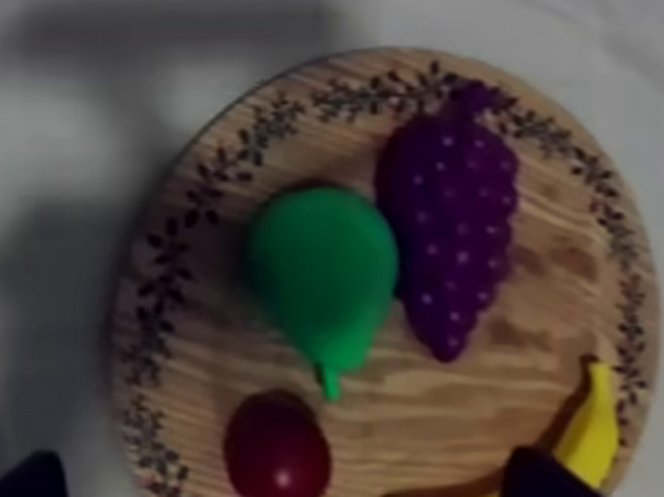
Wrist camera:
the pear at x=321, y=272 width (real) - 2.4 inches
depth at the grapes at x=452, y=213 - 11.8 inches
